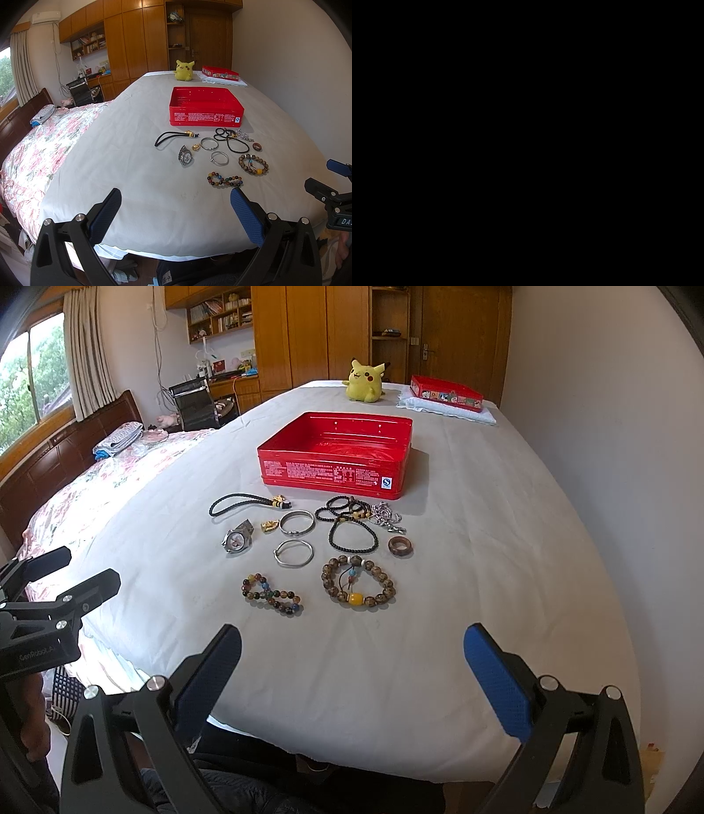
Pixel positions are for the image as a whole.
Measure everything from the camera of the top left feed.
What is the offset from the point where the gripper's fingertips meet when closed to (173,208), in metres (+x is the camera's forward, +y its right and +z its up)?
(0.106, -0.005, -0.075)

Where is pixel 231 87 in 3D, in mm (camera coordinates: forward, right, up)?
(783, 366, 413)

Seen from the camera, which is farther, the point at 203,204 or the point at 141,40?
the point at 141,40

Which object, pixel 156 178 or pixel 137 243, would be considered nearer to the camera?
pixel 137 243

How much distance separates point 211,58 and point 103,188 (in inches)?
120.10

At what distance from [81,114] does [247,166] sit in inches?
71.90

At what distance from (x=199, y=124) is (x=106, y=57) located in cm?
322.1

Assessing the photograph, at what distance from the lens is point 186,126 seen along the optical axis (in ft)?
1.434

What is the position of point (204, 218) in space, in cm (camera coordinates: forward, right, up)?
(21.8, 5.1, -12.5)

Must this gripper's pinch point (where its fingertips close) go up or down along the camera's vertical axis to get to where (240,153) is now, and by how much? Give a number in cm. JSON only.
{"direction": "up", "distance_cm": 2.6}

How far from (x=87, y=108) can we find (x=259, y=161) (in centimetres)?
196.5

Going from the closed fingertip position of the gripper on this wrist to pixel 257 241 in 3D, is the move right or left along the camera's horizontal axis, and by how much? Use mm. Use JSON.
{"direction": "right", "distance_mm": 50}

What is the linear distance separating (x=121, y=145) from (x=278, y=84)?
165.3 cm

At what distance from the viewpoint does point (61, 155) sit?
859mm

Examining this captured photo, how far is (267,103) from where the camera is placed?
0.614 metres

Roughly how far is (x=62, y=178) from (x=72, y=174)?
0.041m

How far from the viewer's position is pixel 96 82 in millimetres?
2126

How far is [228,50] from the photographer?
7.073 ft

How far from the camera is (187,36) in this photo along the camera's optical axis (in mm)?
1970

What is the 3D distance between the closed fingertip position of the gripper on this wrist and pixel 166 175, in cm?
16.6

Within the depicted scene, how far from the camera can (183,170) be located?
30.2 cm

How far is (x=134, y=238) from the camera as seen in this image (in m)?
0.195

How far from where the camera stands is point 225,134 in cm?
39.8

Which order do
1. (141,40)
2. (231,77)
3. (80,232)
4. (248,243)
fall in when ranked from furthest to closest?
(141,40) → (231,77) → (248,243) → (80,232)

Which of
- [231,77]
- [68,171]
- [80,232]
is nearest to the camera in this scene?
[80,232]

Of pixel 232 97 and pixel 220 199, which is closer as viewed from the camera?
pixel 220 199

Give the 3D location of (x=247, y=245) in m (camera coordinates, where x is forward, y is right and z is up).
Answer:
(0.175, 0.131, -0.176)
